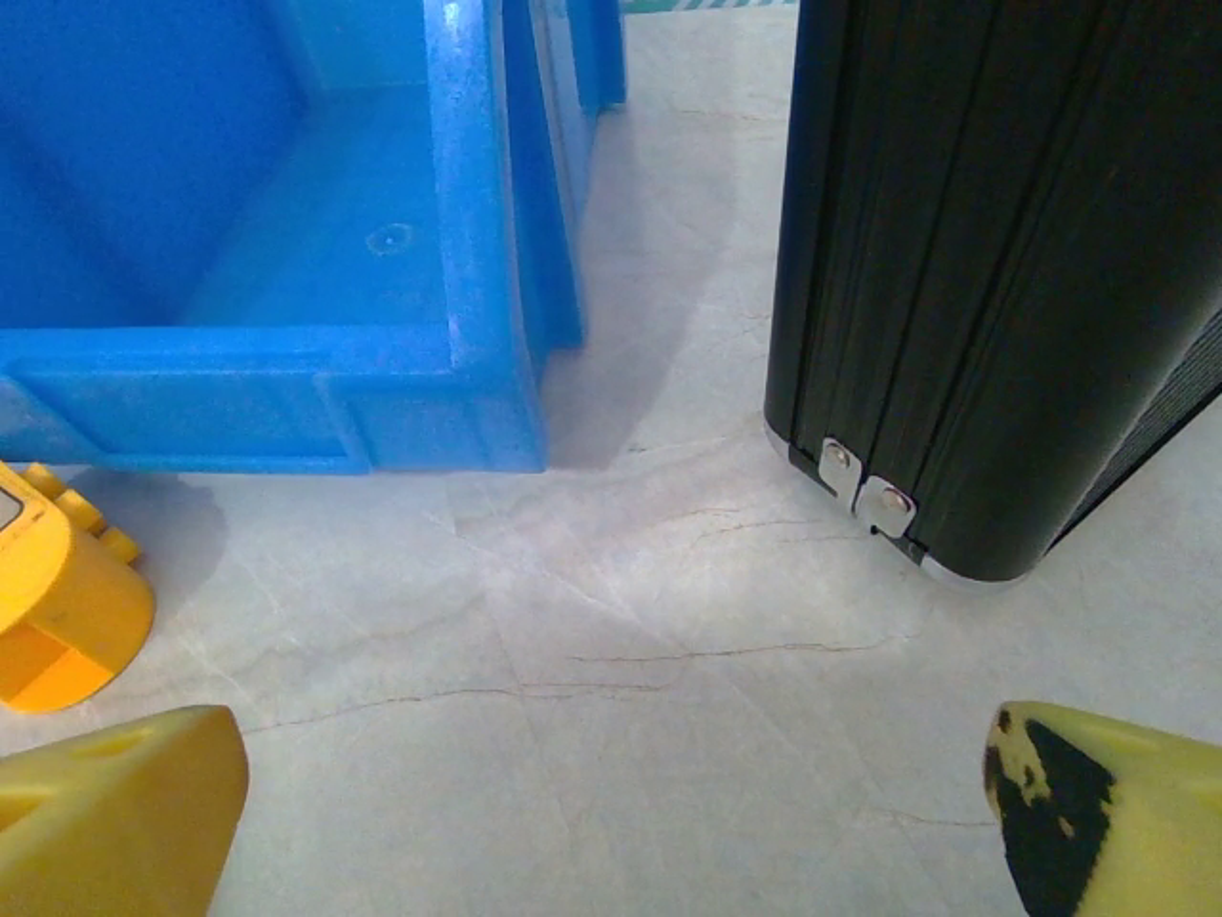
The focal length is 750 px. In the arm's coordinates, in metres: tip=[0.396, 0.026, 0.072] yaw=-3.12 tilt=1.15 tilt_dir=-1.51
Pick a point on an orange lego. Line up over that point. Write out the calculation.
Orange lego: pixel (58, 612)
Spot straight below the gripper: (643, 852)
Offset right in the picture ≈ -0.118 m
Offset up in the picture ≈ 0.043 m
Picture right, in the arm's axes = (cos(yaw), sin(yaw)) = (cos(-3.12), sin(-3.12)) = (-1.000, -0.022)
Picture up, in the arm's axes = (-sin(yaw), cos(yaw)) = (0.022, -1.000)
Move = offset right · picture right + offset up · picture up = -0.118 · (-1.000, -0.022) + 0.043 · (0.022, -1.000) = (0.119, -0.040) m
New position = tip + move = (0.396, 0.026) + (0.119, -0.040) = (0.515, -0.014) m
Distance to move = √(0.119² + (-0.040)²) = 0.126 m
Lined up before moving (within 0.02 m)? 0.126 ≥ 0.02, so no
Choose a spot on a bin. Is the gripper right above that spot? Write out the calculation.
Bin: pixel (287, 287)
Spot straight below the gripper: (643, 852)
Offset right in the picture ≈ -0.111 m
Offset up in the picture ≈ 0.171 m
Picture right, in the arm's axes = (cos(yaw), sin(yaw)) = (cos(-3.12), sin(-3.12)) = (-1.000, -0.022)
Picture up, in the arm's axes = (-sin(yaw), cos(yaw)) = (0.022, -1.000)
Move = offset right · picture right + offset up · picture up = -0.111 · (-1.000, -0.022) + 0.171 · (0.022, -1.000) = (0.115, -0.169) m
New position = tip + move = (0.396, 0.026) + (0.115, -0.169) = (0.511, -0.143) m
Distance to move = √(0.115² + (-0.169)²) = 0.204 m
Lined up (within 0.02 m)? 0.204 ≥ 0.02, so no
